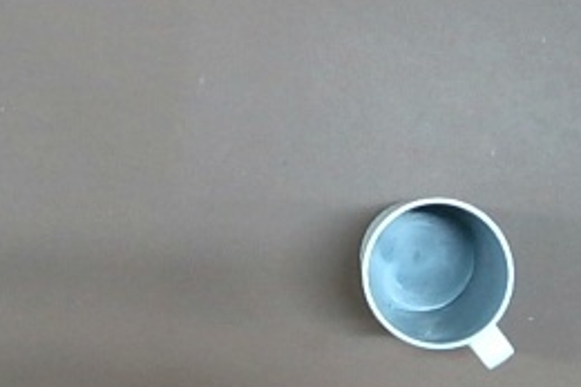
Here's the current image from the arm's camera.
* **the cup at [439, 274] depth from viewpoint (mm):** 571
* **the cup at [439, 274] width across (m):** 0.096
